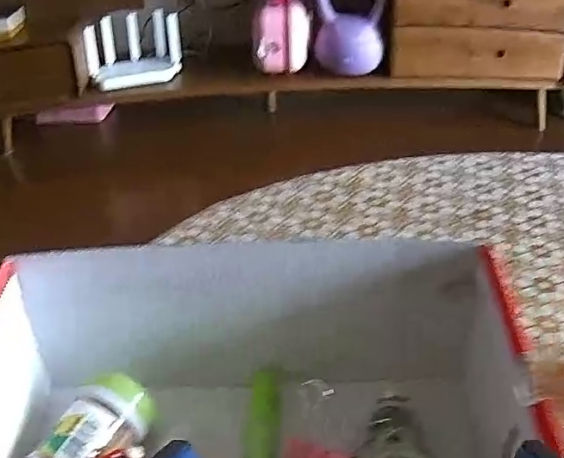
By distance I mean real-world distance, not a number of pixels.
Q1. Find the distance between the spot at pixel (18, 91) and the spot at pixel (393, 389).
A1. 160.6 centimetres

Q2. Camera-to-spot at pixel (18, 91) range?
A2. 168.7 centimetres

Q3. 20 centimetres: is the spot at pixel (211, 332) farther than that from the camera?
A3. yes

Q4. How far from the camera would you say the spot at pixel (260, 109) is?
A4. 195.7 centimetres

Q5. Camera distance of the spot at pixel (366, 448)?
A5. 34.7 centimetres

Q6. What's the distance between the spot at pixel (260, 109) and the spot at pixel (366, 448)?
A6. 168.7 centimetres

